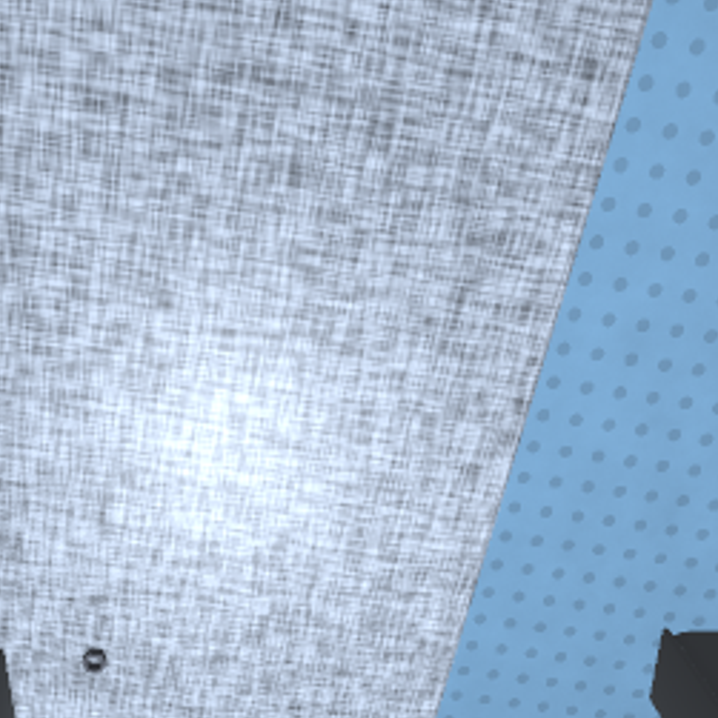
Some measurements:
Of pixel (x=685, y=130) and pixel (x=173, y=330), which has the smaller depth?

pixel (x=173, y=330)

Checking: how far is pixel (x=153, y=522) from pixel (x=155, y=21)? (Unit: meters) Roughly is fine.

about 0.19 m

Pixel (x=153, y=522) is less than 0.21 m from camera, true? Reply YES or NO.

NO

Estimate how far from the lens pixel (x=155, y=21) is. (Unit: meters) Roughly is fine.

about 0.35 m

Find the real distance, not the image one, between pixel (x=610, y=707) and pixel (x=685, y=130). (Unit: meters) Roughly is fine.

about 0.69 m

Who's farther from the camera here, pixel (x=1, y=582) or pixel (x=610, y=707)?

pixel (x=610, y=707)

